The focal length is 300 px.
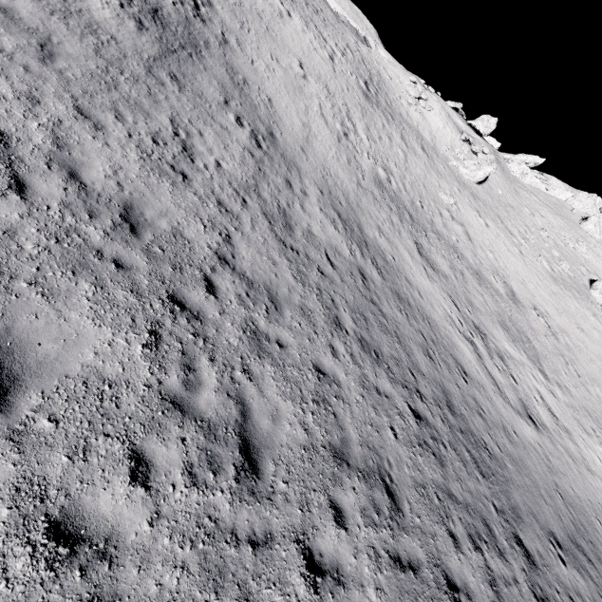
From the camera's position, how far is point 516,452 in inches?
516

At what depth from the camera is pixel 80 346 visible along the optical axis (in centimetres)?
513

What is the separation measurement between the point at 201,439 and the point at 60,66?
10.4 meters

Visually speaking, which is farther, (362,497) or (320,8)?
(320,8)

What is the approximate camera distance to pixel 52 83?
25.4 ft

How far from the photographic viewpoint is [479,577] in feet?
25.7

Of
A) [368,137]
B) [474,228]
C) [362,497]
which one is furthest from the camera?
[474,228]

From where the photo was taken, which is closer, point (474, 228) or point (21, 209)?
point (21, 209)

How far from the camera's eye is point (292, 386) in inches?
296

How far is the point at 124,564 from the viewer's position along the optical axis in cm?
408

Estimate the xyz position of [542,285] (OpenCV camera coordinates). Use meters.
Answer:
(22.99, -1.51, 28.93)

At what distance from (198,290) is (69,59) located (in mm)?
7829

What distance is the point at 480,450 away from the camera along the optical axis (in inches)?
448

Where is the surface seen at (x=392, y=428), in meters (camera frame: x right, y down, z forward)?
(2.70, 3.77, 8.98)

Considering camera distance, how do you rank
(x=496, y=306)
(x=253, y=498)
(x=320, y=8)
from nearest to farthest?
(x=253, y=498) < (x=496, y=306) < (x=320, y=8)

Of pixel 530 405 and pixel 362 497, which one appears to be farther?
pixel 530 405

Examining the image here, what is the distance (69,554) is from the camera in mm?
3831

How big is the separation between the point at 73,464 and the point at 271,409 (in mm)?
3552

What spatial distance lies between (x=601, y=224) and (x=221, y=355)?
62.6 metres

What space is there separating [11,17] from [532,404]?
26379mm

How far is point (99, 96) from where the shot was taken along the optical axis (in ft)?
28.1

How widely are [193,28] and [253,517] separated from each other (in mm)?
18945

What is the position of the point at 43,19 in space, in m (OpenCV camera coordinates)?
(-7.33, -8.01, 8.61)
